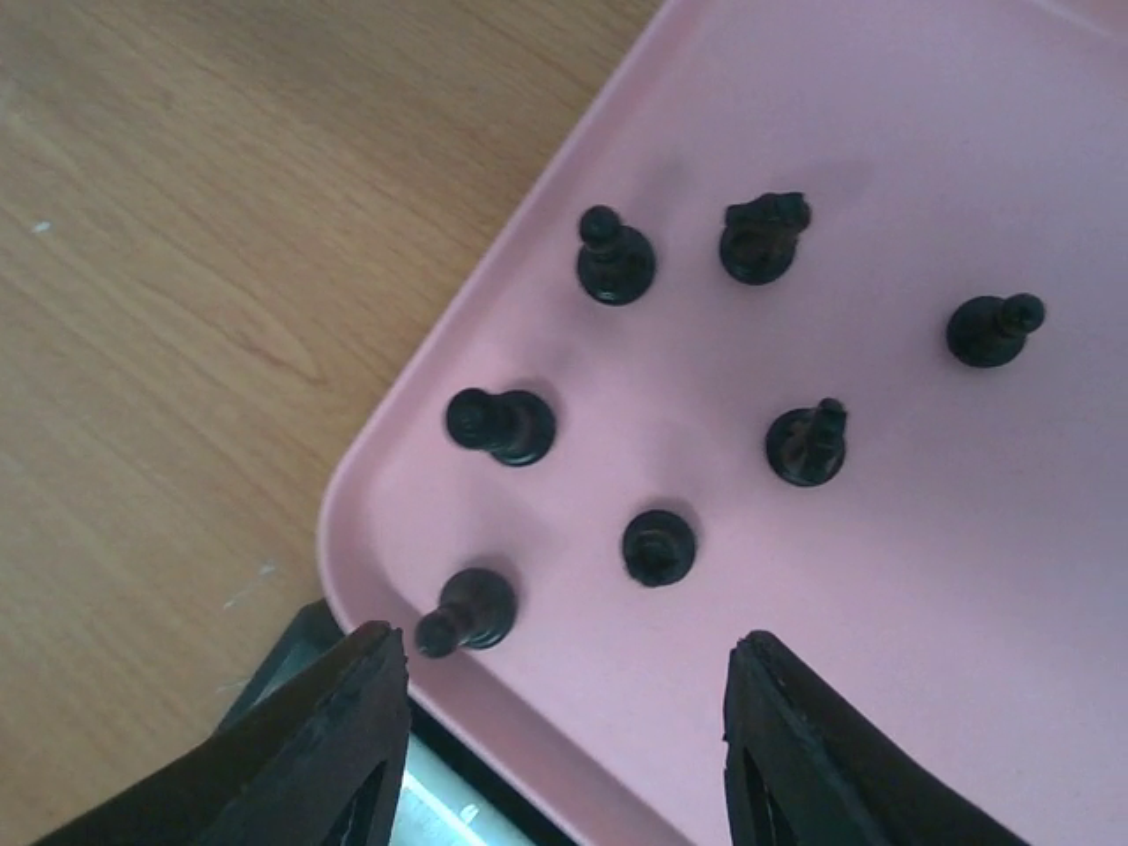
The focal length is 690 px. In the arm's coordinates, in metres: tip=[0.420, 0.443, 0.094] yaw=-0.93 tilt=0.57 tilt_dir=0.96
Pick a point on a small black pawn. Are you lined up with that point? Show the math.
Small black pawn: at (989, 326)
Spot straight below the gripper: (634, 591)
Offset right in the image ≈ 0.077 m
Offset up in the image ≈ 0.058 m
Image right, in the arm's axes = (cos(yaw), sin(yaw)) = (cos(-0.93), sin(-0.93)) = (0.598, -0.802)
Image up, in the arm's axes = (-sin(yaw), cos(yaw)) = (0.802, 0.598)
Move = offset right * image right + offset up * image up = 0.077 * (0.598, -0.802) + 0.058 * (0.802, 0.598) = (0.093, -0.027) m
Goal = tip + move = (0.420, 0.443) + (0.093, -0.027) = (0.513, 0.416) m
Distance to move = sqrt(0.093^2 + (-0.027)^2) = 0.097 m
Lined up (within 0.02 m)? 0.097 >= 0.02, so no
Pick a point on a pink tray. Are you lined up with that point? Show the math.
Pink tray: at (949, 582)
Spot straight below the gripper: (634, 591)
Offset right in the image ≈ 0.070 m
Offset up in the image ≈ 0.003 m
Image right, in the arm's axes = (cos(yaw), sin(yaw)) = (cos(-0.93), sin(-0.93)) = (0.598, -0.802)
Image up, in the arm's axes = (-sin(yaw), cos(yaw)) = (0.802, 0.598)
Move = offset right * image right + offset up * image up = 0.070 * (0.598, -0.802) + 0.003 * (0.802, 0.598) = (0.044, -0.054) m
Goal = tip + move = (0.420, 0.443) + (0.044, -0.054) = (0.464, 0.389) m
Distance to move = sqrt(0.044^2 + (-0.054)^2) = 0.070 m
Lined up (within 0.02 m)? 0.070 >= 0.02, so no
